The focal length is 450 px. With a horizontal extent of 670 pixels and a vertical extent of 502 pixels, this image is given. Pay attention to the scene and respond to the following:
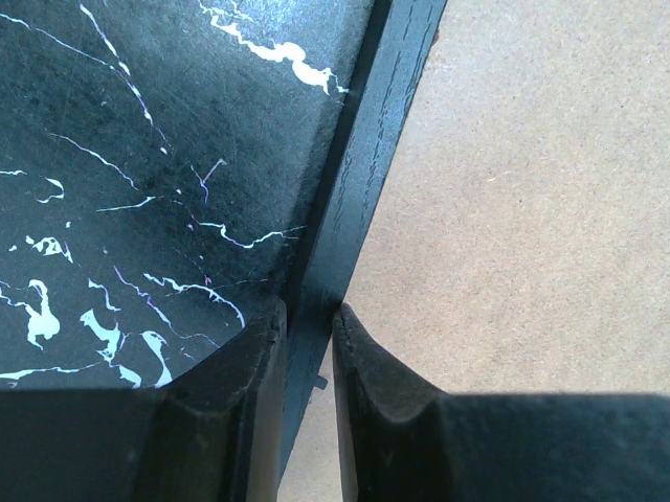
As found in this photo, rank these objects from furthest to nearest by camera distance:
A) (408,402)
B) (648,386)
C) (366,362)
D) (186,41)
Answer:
1. (648,386)
2. (186,41)
3. (366,362)
4. (408,402)

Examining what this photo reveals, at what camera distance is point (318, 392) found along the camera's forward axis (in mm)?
170

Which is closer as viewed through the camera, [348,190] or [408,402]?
[408,402]

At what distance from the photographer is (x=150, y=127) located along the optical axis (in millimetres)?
128

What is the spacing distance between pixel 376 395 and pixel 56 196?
0.365 ft

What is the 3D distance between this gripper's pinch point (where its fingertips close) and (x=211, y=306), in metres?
0.033

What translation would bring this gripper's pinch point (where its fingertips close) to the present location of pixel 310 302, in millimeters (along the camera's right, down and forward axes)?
(0, -2, 3)

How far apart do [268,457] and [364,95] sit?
0.102 m

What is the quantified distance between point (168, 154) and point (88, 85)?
0.089 ft

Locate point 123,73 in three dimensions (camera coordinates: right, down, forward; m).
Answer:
(-0.059, -0.049, 0.122)

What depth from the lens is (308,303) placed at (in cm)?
15.2

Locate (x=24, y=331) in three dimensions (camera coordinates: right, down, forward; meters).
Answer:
(-0.099, 0.025, 0.138)

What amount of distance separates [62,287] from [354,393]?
4.26 inches

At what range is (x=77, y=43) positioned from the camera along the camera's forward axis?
11.7 cm

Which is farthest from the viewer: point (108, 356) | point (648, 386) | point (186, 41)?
point (648, 386)

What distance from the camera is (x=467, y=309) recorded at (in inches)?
6.81

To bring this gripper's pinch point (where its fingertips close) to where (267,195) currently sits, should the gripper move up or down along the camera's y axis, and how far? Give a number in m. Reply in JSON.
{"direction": "up", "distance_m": 0.037}

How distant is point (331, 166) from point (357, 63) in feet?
0.104

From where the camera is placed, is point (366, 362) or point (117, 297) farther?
point (117, 297)

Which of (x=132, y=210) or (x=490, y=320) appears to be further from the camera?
(x=490, y=320)

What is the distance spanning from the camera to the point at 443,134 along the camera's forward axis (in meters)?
0.148

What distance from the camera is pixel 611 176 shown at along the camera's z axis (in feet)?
0.553

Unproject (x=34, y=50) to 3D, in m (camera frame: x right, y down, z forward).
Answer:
(-0.079, -0.053, 0.115)

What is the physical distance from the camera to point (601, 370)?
0.655 feet

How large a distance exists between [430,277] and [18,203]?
5.28 inches

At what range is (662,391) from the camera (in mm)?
213

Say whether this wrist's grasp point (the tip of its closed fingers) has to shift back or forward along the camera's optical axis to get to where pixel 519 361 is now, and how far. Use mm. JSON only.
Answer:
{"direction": "forward", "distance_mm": 39}
